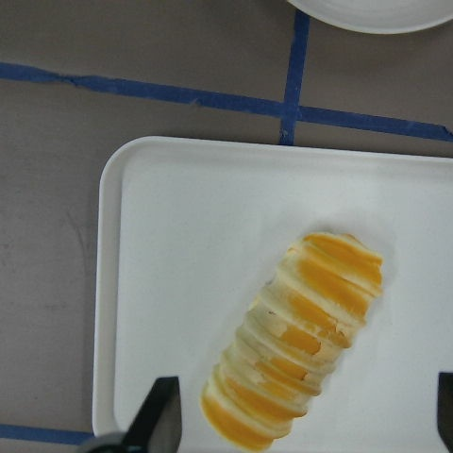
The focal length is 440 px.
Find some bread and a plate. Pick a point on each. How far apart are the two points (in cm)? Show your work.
Bread: pixel (306, 315), depth ≈ 25.9 cm
Plate: pixel (201, 216), depth ≈ 29.1 cm
Offset across the image ≈ 8.9 cm
Depth offset = 29.1 - 25.9 = 3.2 cm
Straight-line distance = sqrt(offset across the image^2 + depth offset^2) = sqrt(8.9^2 + 3.2^2) = 9.5 cm
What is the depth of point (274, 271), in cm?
29.8
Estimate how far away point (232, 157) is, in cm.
28.7
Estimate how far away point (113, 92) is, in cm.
28.1
